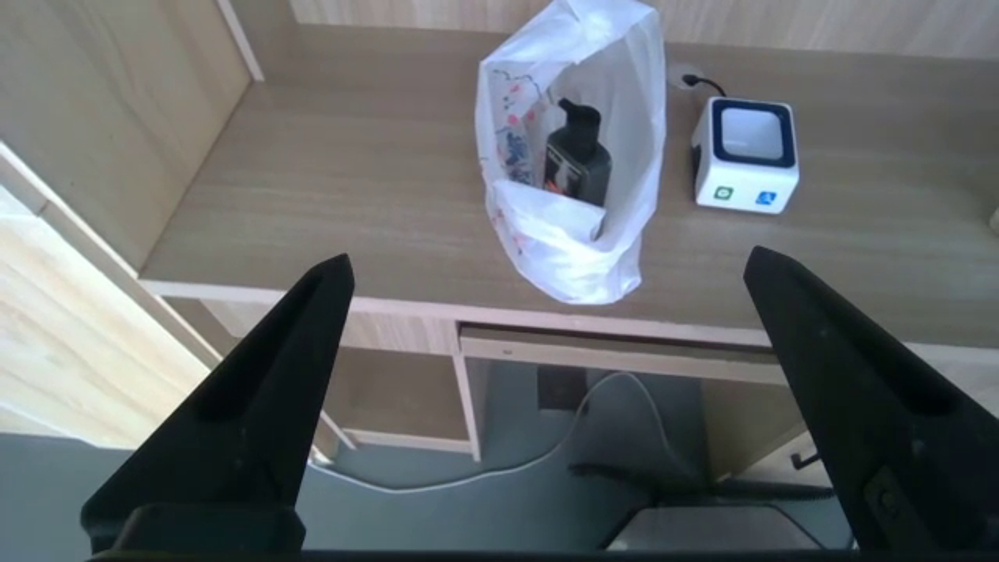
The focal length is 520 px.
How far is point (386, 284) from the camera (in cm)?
52.7
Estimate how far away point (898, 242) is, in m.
0.557
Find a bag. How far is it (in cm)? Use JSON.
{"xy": [584, 55], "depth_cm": 63.5}
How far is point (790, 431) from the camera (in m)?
0.807
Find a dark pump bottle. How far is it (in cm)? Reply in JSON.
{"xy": [578, 158], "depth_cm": 48.4}
